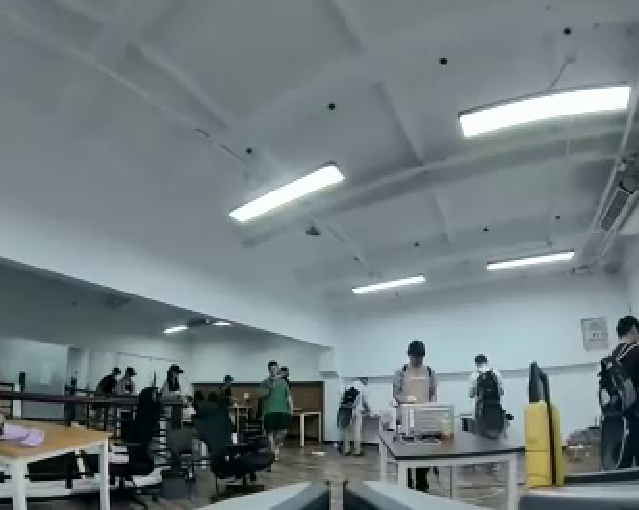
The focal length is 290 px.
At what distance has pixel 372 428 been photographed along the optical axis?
4761 millimetres

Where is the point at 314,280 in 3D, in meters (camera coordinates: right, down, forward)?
(-0.091, 0.447, 5.376)

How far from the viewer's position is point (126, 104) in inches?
100.66

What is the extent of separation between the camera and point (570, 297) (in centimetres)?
402.2

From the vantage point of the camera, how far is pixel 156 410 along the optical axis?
2191mm

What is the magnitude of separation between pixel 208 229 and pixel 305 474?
357.8cm

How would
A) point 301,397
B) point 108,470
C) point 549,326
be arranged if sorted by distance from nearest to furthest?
point 108,470
point 549,326
point 301,397

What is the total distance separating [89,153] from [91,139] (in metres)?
0.197

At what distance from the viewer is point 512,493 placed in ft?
3.574

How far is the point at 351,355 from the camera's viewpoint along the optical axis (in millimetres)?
5612

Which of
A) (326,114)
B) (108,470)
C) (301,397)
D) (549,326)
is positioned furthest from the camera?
(301,397)

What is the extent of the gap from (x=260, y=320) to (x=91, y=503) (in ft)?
10.595

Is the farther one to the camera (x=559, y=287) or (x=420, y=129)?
(x=559, y=287)

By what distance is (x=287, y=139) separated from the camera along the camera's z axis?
121.40 inches

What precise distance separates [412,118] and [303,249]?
2.688m

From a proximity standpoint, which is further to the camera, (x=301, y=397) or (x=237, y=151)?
(x=301, y=397)

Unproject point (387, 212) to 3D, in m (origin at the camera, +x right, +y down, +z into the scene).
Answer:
(0.904, -0.588, 3.978)

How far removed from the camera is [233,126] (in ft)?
9.579

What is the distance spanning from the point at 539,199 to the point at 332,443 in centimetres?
546.3

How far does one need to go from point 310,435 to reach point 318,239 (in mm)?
3913

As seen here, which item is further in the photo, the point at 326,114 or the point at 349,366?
the point at 349,366

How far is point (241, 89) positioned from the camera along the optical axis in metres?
2.592

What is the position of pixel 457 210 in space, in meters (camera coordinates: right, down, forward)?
(1.801, -0.655, 3.777)
